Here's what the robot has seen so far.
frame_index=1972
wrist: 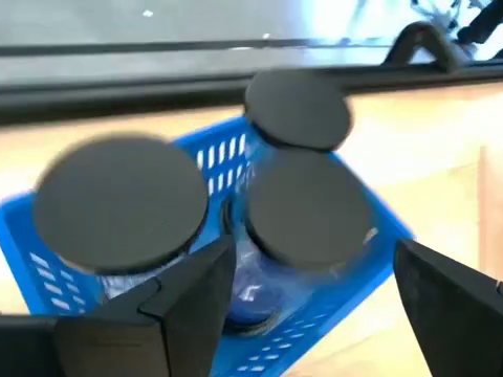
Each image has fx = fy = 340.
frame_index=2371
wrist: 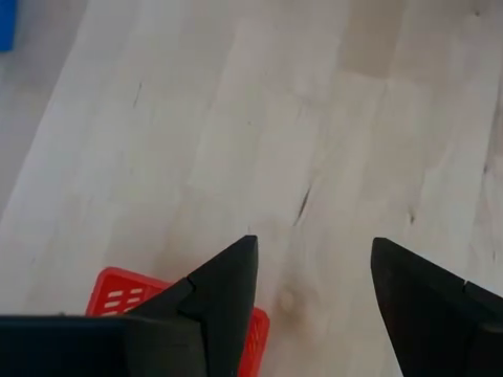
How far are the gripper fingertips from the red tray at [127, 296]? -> Distance is 7.2 in.
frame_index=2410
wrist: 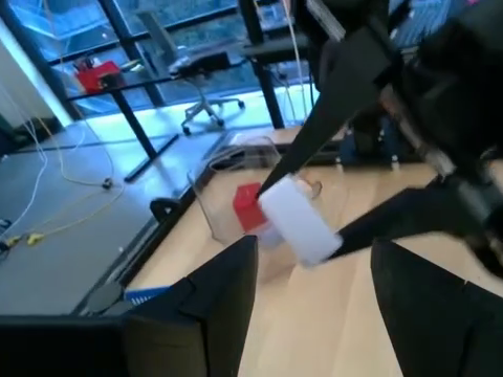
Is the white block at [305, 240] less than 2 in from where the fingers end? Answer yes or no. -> Yes.
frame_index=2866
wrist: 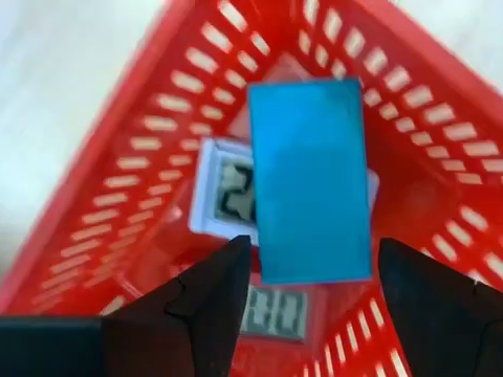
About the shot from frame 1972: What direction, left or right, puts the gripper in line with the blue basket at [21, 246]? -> Left, as far as I can tell.
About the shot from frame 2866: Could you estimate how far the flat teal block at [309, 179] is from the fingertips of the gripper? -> That's about 0.9 in.
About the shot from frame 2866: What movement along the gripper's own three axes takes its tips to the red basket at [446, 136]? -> Approximately 1.4 in right, 1.5 in up and 0.1 in back.
